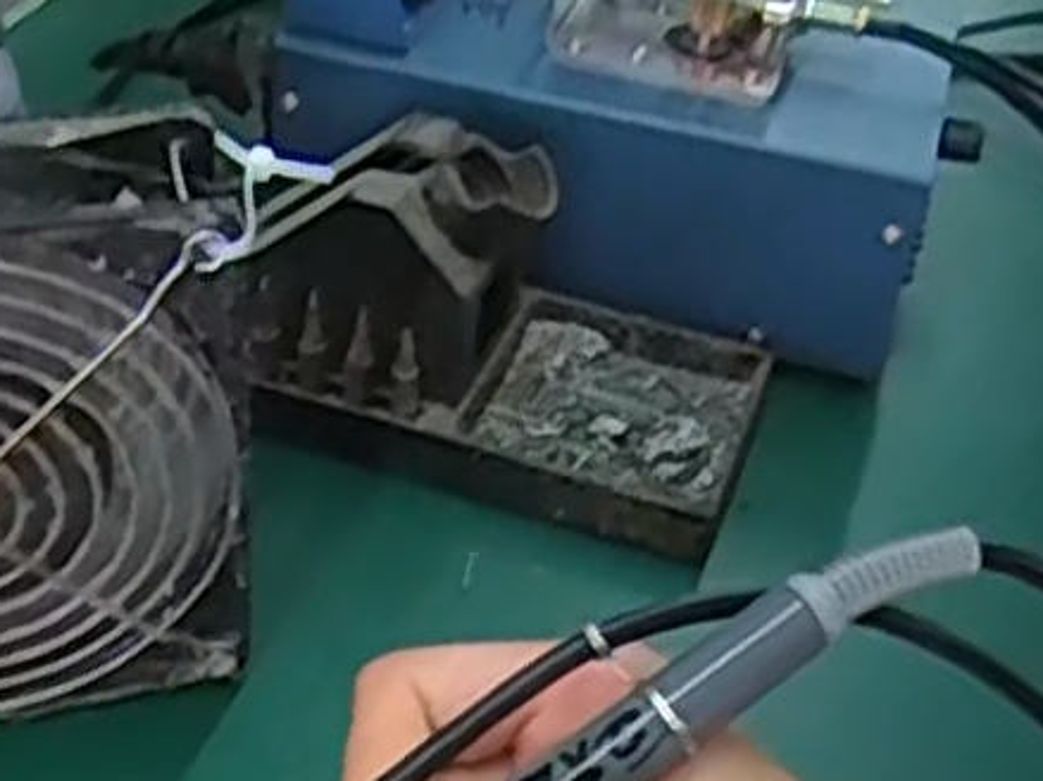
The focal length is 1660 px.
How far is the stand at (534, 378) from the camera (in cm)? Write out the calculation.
Opposite edges: (239, 269), (754, 430)
True size ≈ 13.8 cm
Apparent size = sqrt((754 - 239)^2 + (430 - 269)^2) = 540 px
Depth = focal length * true size / apparent size = 1660 * 13.8 / 540 = 42.4 cm
